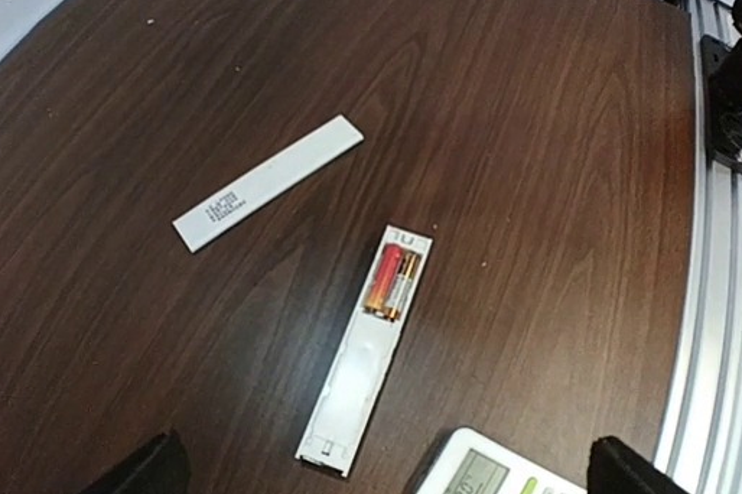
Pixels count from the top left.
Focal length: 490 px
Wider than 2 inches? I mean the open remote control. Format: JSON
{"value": false}

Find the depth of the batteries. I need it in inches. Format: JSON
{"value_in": 11.3}

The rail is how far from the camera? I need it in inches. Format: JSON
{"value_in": 11.7}

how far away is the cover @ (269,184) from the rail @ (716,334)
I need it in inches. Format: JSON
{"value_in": 13.7}

